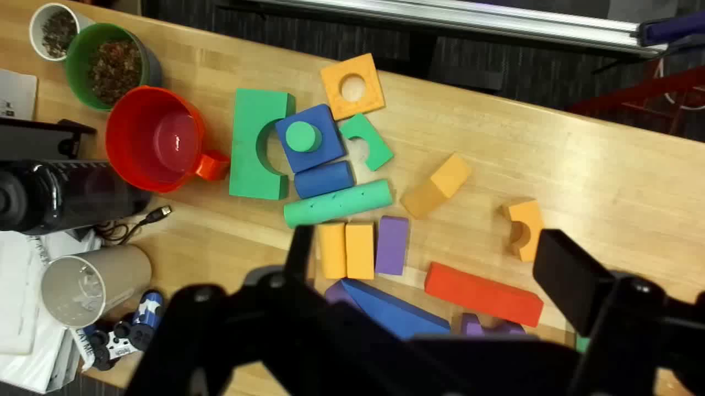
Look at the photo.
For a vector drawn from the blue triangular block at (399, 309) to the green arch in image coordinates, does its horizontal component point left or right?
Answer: left
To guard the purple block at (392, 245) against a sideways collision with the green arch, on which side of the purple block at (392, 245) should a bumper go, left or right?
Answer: left
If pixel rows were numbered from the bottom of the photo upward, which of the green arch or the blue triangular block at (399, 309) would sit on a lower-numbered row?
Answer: the blue triangular block
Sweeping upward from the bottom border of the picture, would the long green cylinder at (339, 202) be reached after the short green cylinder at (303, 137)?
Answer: no
